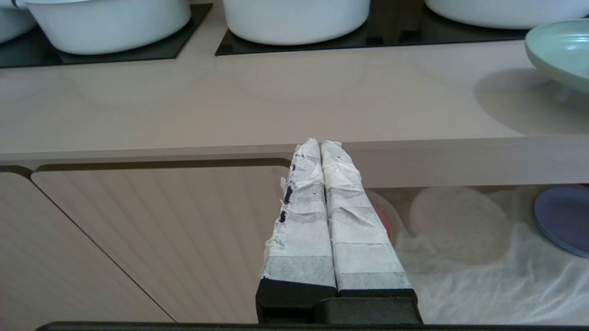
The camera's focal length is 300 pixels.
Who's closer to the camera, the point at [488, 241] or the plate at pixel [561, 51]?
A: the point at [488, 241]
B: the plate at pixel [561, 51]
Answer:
B
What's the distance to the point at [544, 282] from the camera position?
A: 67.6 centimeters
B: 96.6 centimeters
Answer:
A
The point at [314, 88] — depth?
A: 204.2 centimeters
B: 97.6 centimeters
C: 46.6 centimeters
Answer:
C
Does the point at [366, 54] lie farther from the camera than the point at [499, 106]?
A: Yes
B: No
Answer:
A
